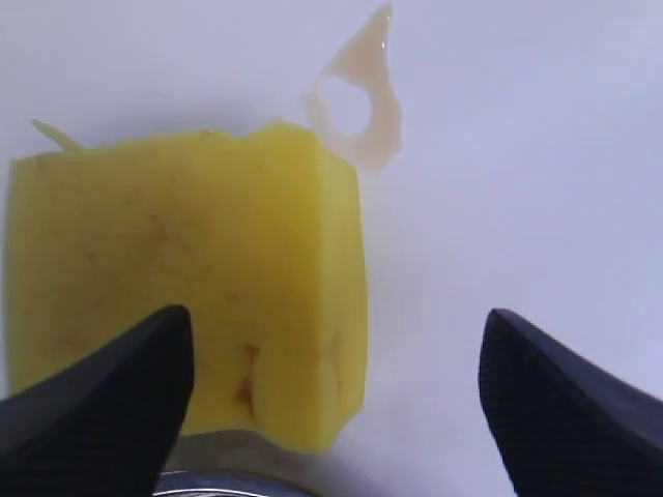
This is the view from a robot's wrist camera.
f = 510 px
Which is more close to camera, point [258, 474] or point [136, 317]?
point [136, 317]
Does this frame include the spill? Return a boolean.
true
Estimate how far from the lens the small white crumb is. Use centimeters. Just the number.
no small white crumb in view
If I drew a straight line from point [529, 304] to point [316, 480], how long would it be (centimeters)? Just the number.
11.4
